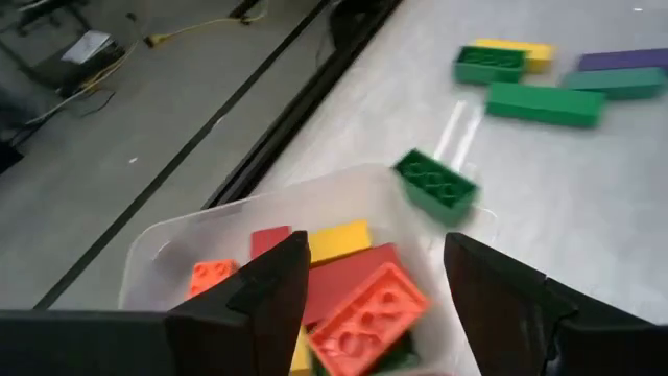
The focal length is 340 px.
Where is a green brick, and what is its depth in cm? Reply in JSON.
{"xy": [485, 66], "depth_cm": 32.7}
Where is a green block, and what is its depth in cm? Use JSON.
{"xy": [550, 104], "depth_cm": 28.9}
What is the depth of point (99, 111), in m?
2.24
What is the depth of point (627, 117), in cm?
28.2
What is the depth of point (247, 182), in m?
0.32
